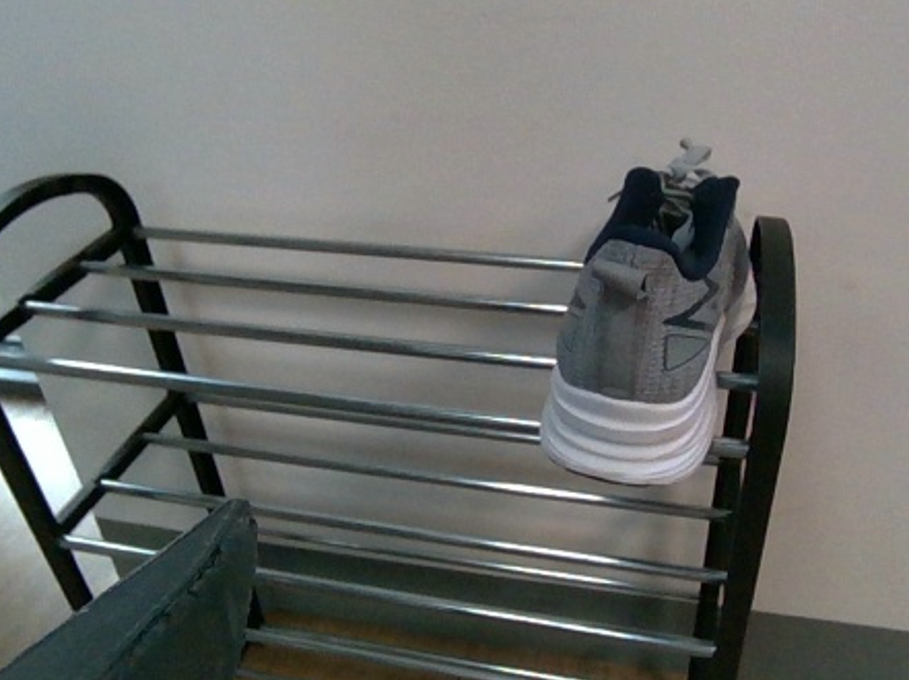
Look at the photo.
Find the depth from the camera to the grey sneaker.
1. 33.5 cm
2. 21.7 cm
1. 33.5 cm
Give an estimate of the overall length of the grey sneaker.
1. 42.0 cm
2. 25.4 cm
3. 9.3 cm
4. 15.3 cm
4. 15.3 cm
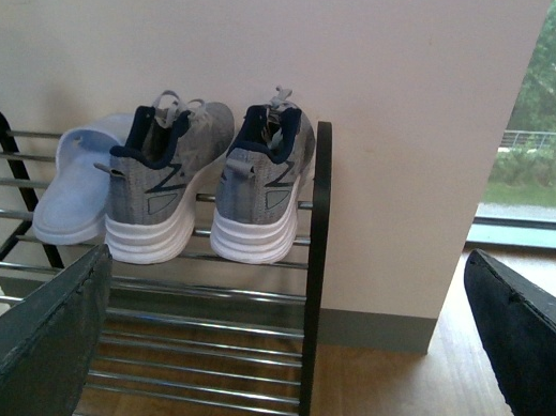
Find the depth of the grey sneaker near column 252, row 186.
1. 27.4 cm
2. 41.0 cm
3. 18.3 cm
2. 41.0 cm
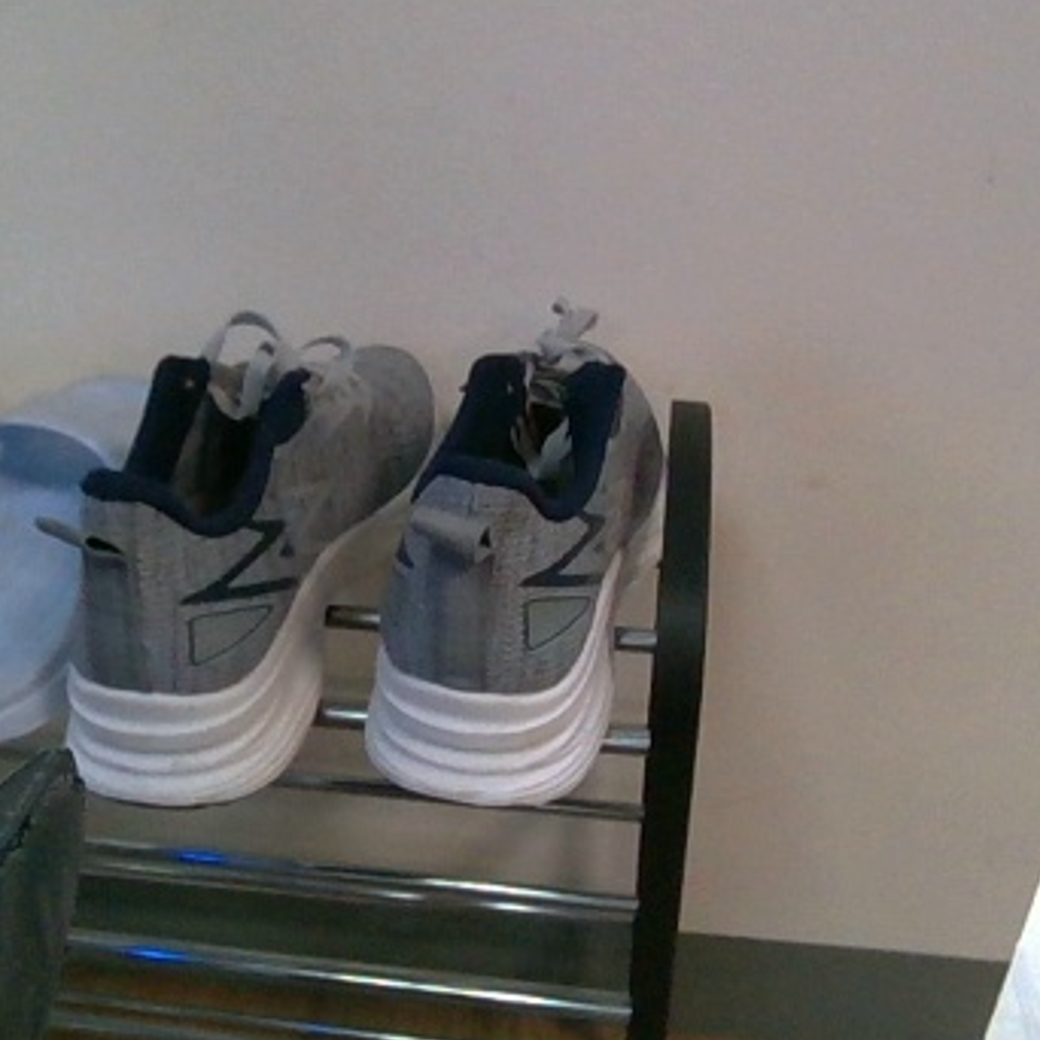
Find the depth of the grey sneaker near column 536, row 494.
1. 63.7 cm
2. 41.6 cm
2. 41.6 cm
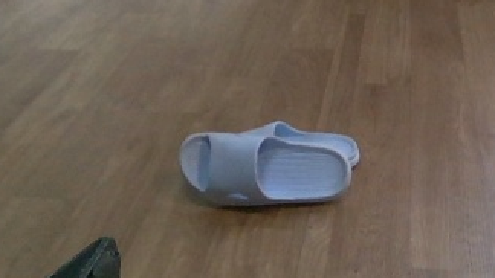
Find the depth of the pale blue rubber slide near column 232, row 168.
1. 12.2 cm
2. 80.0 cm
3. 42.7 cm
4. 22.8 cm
2. 80.0 cm
